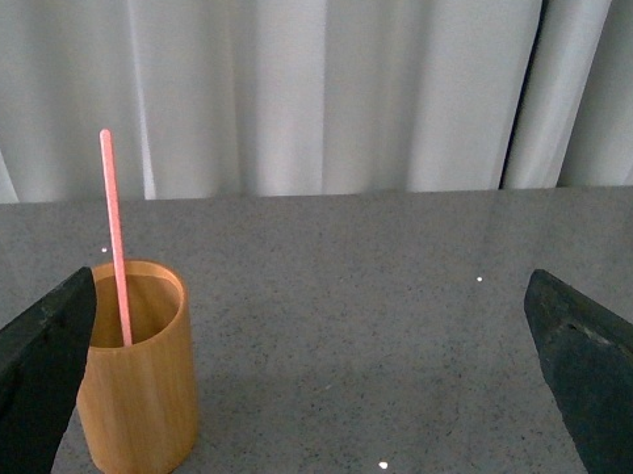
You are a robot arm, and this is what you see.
How far sideways, vertically and forward or back is the holder seen at (139, 368) from the tool tip in m? -> 0.076 left, 0.181 down, 0.125 forward
